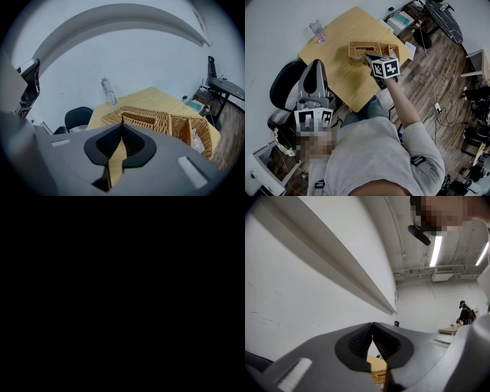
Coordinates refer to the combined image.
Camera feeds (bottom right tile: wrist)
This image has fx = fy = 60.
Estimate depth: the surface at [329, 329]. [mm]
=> About 369 mm from the camera.
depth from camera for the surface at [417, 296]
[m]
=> Looks like 2.589 m.
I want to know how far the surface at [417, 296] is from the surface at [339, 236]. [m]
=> 3.447 m
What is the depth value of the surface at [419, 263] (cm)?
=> About 202.8 cm.
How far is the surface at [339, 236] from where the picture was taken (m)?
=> Approximately 0.281 m.
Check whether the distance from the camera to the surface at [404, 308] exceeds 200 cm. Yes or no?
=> yes
